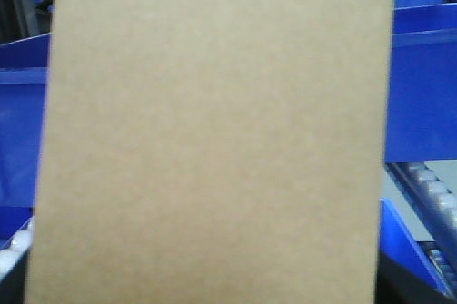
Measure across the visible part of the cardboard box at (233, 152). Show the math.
Actual size ~ 5.8 cm
Opposite edges: (42, 140), (382, 162)
Apparent size = sqrt((382 - 42)**2 + (162 - 140)**2) = 341 px
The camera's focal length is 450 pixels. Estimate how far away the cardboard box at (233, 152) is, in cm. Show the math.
Depth = focal length * actual size / apparent size = 450 * 5.8 / 341 = 7.7 cm
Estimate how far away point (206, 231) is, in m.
0.075
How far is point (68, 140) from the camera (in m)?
0.077
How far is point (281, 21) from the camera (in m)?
0.075
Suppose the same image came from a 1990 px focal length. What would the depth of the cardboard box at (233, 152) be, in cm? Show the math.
Depth = focal length * actual size / apparent size = 1990 * 5.8 / 341 = 33.8 cm
